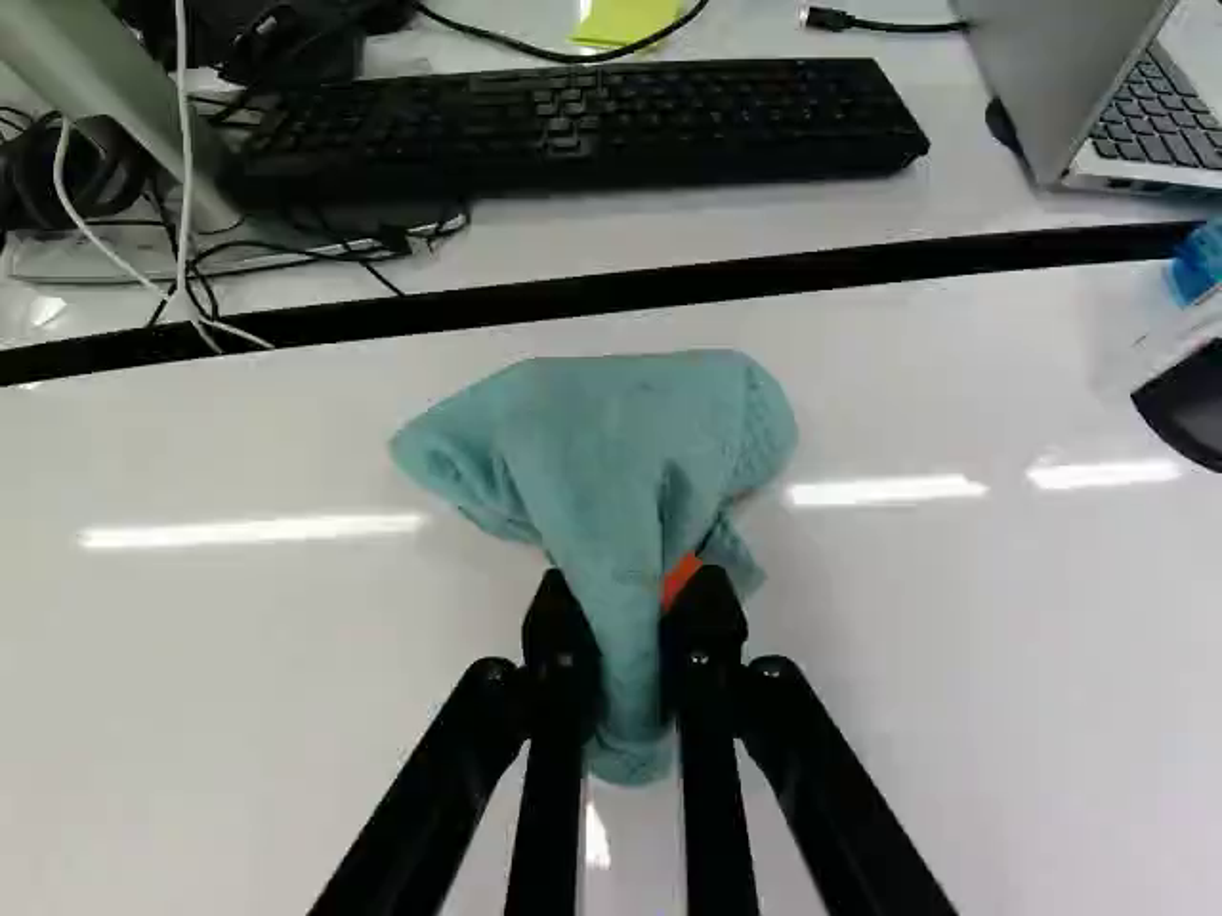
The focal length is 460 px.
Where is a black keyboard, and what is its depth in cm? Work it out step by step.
Position in the image: (711, 123)
Edge pixels: (241, 148), (908, 111)
Size in pixels = √((908 - 241)² + (148 - 111)²) = 668 px
True size ≈ 43.1 cm
Depth = focal length · true size / size in pixels = 460 · 43.1 / 668 = 29.7 cm
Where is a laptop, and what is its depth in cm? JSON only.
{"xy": [1066, 96], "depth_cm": 24.9}
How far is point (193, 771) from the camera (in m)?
0.187
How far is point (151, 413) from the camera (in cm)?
26.1
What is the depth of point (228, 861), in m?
0.174
